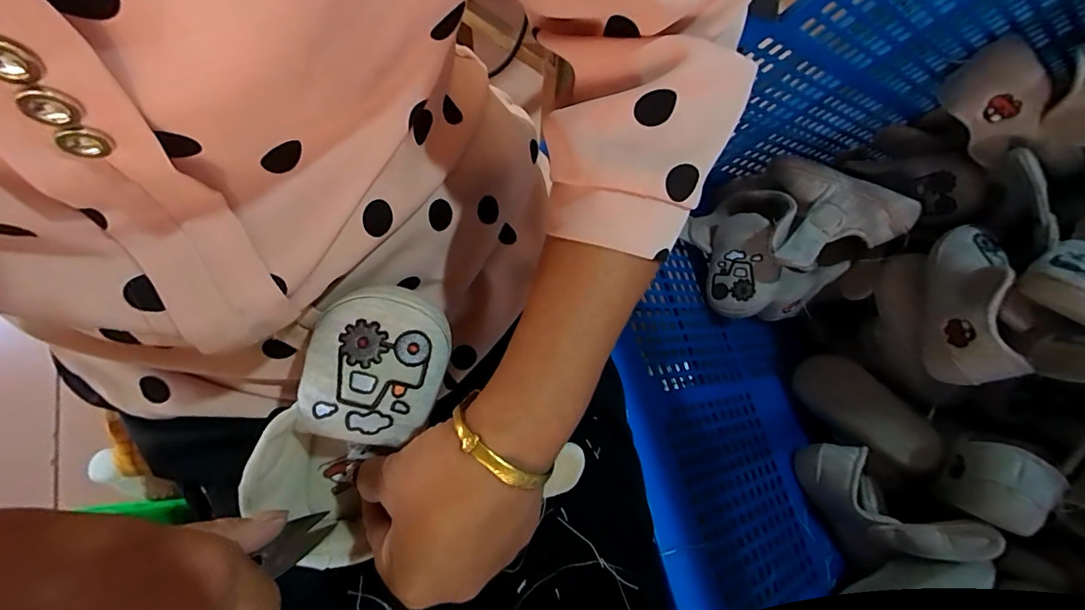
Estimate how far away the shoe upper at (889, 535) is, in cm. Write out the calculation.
Edge pixels: (805, 446), (990, 561)
Actual size: about 20.8 cm
Apparent size = sqrt((990 - 805)^2 + (561 - 446)^2) = 218 px
Focal length: about 460 px
Distance = focal length * actual size / apparent size = 460 * 20.8 / 218 = 43.9 cm
